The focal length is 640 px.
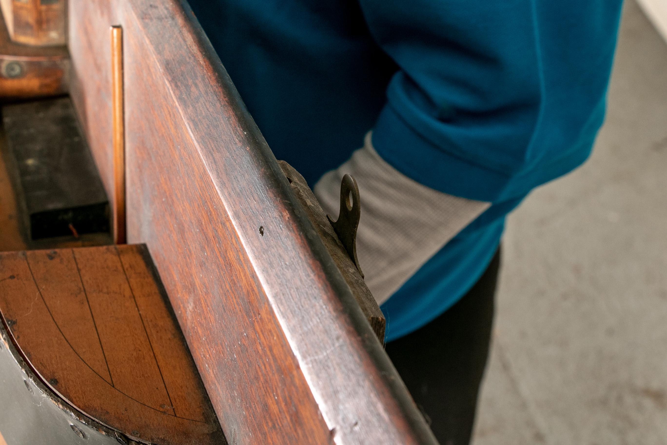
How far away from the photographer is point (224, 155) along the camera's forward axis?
41 cm

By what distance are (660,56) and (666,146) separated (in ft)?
1.47

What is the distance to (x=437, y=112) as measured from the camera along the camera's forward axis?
68 cm

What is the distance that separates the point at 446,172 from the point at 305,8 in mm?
234

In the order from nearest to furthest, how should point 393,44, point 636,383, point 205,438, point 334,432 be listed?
point 334,432 → point 205,438 → point 393,44 → point 636,383

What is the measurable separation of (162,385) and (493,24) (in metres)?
0.42

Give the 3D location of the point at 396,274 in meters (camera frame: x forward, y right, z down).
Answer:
(0.74, 0.07, 0.06)

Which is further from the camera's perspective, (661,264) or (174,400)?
(661,264)

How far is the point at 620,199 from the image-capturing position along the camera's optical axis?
212 centimetres

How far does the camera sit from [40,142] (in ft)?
2.78

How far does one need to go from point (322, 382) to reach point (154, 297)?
28 centimetres

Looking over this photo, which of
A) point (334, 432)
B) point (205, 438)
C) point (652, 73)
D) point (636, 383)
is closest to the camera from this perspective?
point (334, 432)

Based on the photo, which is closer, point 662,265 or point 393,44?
point 393,44

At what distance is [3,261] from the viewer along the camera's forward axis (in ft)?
1.73

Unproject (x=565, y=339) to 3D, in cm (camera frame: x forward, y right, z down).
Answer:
(184, 66, 33)

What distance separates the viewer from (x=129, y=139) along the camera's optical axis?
63 centimetres

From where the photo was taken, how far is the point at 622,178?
2.16 m

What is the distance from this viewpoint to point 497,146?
655 millimetres

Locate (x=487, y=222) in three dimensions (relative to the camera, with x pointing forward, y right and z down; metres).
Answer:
(0.77, 0.18, 0.00)

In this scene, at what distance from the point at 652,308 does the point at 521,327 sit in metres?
0.40

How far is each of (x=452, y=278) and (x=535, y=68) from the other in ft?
1.08

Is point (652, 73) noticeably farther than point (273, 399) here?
Yes

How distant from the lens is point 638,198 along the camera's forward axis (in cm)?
213
